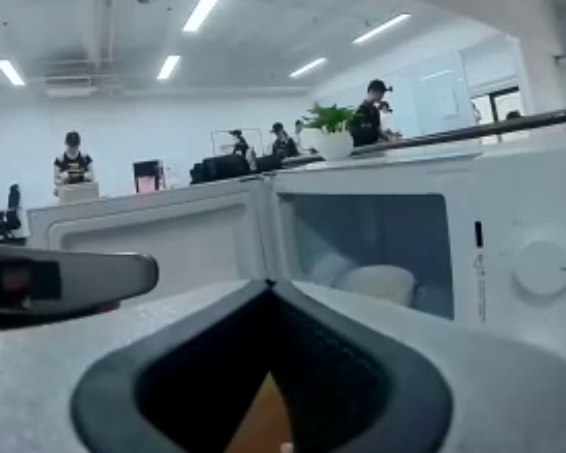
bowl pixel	(376, 282)
